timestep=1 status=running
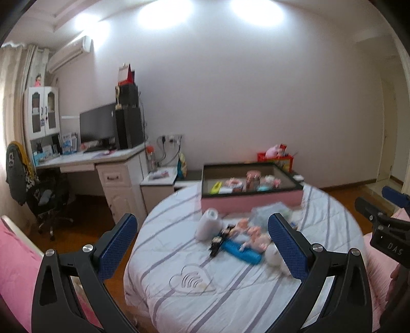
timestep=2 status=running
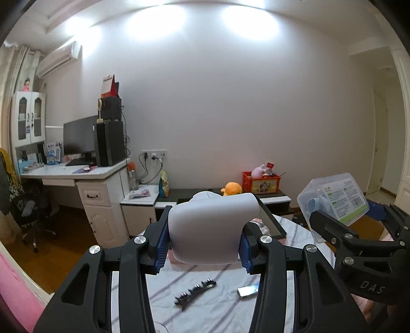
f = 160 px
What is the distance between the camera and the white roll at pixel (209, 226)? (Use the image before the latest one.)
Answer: 28.3 centimeters.
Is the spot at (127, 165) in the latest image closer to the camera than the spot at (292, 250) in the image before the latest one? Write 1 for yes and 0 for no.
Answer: 0
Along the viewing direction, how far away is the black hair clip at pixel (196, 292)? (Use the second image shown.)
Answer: 22.6 centimeters.
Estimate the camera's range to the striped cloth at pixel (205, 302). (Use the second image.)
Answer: 20.7 centimeters.
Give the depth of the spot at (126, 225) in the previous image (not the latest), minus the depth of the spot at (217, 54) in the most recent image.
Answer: -113.1 centimeters.
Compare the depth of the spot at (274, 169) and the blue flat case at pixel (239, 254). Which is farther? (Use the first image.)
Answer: The spot at (274, 169).
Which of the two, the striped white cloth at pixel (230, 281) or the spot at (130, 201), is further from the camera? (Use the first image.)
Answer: The spot at (130, 201).
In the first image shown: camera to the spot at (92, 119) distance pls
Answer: 130.2 centimeters.
